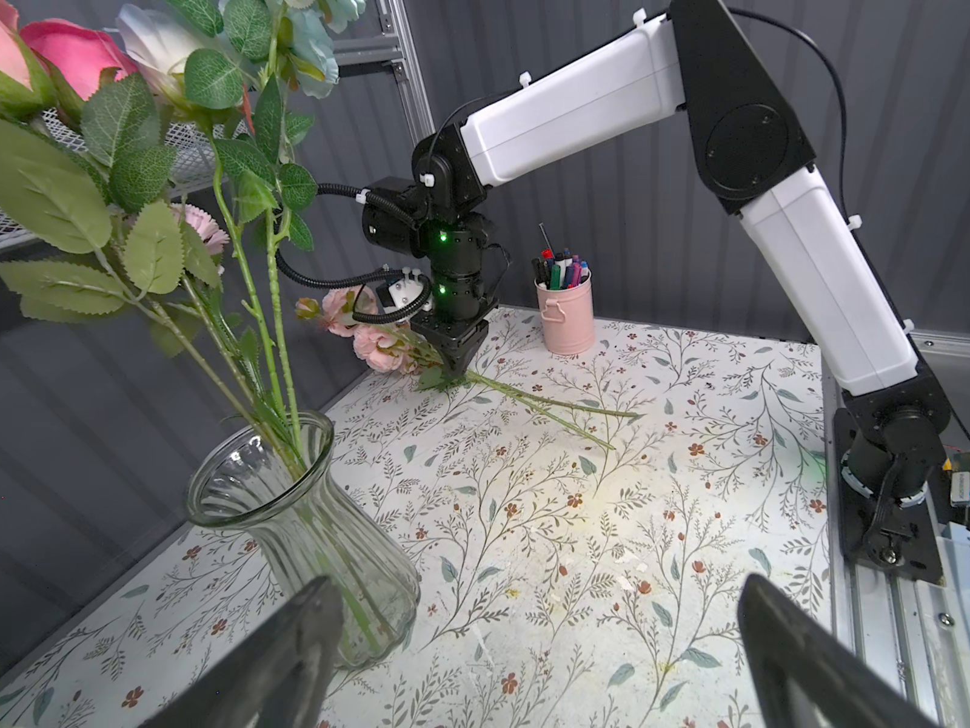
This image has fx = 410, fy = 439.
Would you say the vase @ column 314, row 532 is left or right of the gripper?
I'm going with left.
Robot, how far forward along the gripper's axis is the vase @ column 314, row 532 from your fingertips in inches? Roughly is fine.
About 6 inches along the axis.
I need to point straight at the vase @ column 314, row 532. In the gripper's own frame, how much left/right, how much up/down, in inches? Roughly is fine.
Shift 6 inches left and 6 inches down.
